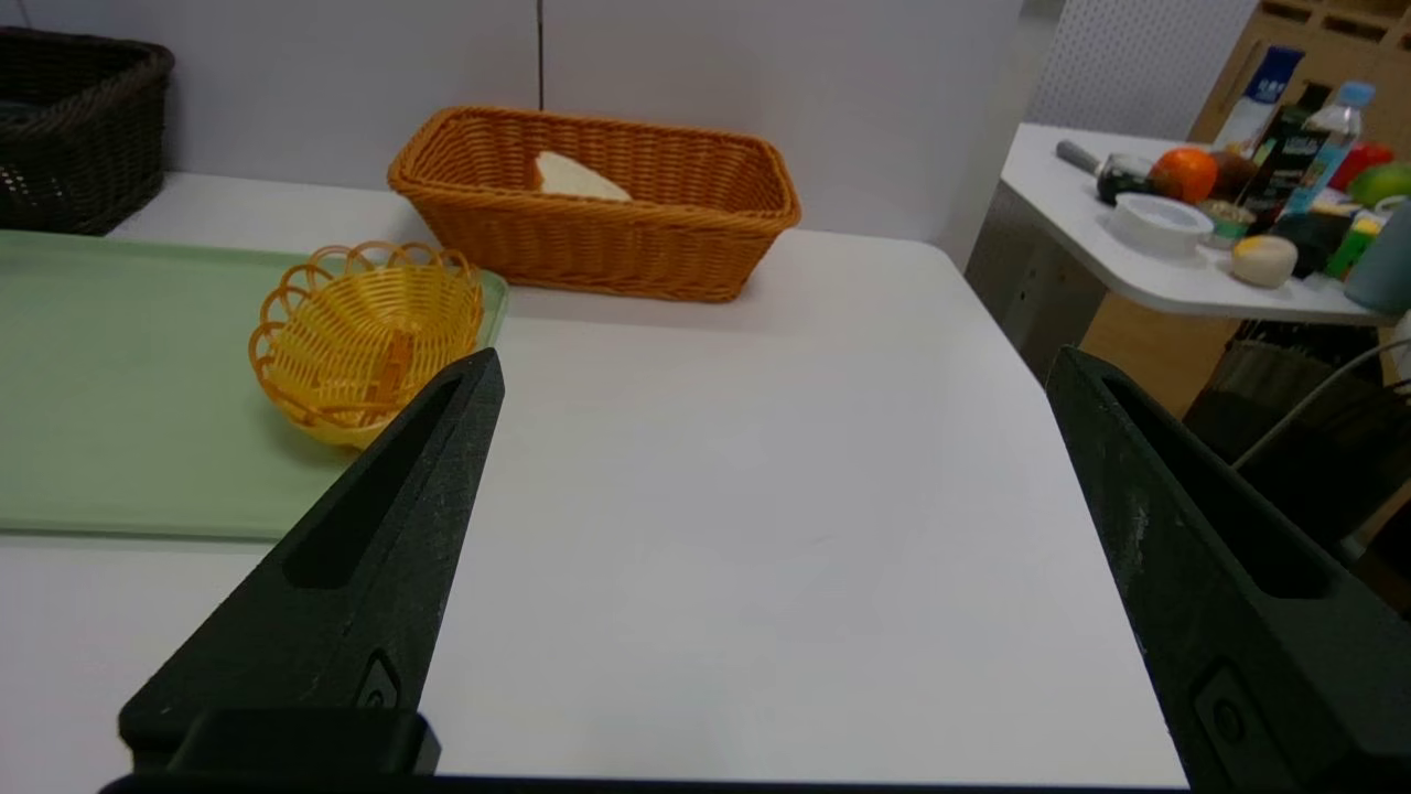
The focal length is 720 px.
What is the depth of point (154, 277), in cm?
49.5
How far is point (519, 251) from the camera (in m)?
0.521
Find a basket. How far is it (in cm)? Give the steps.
Location: (674, 244)
Endpoints: (389, 183), (789, 226)
Size in the image = sqrt((789 - 389)^2 + (226 - 183)^2) = 402 px
Real size ≈ 27.0 cm
Depth = focal length * real size / size in the image = 720 * 27.0 / 402 = 48.4 cm
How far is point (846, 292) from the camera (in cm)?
60.7
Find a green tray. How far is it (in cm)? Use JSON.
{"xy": [149, 444], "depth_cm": 37.0}
